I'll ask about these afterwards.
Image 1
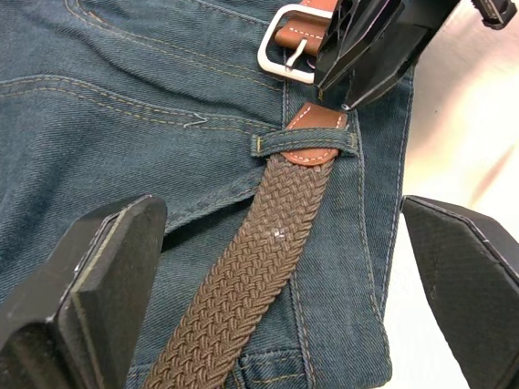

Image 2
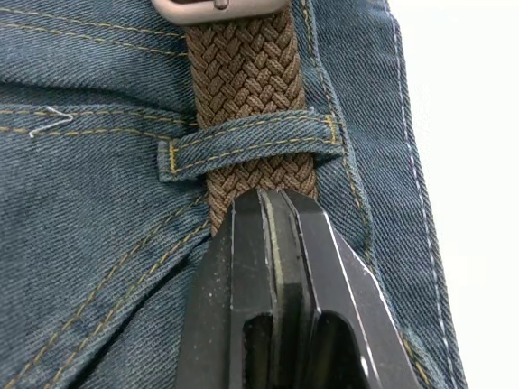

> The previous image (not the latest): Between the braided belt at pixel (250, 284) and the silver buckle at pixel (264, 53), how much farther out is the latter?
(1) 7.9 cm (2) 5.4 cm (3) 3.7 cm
2
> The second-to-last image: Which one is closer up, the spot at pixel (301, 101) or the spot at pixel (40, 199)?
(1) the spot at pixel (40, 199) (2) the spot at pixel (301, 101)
1
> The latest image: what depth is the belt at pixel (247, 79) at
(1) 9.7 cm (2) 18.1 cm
1
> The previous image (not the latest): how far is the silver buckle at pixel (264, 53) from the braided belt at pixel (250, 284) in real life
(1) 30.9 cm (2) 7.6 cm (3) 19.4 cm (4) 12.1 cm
4
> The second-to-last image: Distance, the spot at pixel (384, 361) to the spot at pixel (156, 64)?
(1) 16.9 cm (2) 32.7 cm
1
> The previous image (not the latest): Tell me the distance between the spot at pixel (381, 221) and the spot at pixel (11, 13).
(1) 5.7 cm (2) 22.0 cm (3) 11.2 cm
2
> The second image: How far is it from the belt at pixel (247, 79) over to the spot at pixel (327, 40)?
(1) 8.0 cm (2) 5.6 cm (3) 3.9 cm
3
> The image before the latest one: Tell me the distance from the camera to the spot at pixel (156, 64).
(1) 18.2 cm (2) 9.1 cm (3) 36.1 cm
1
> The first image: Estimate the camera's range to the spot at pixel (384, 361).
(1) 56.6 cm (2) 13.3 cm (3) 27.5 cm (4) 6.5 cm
2
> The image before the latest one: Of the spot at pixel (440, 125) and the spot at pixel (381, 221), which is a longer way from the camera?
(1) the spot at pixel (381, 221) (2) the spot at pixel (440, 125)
2
